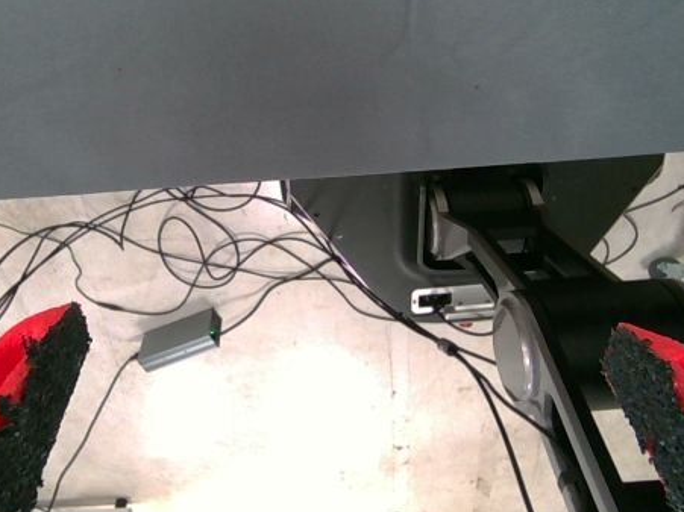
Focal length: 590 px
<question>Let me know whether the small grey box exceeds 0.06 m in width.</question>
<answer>yes</answer>
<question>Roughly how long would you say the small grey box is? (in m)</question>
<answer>I'd guess 0.22 m.</answer>
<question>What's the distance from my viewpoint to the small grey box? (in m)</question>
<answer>Looks like 1.44 m.</answer>
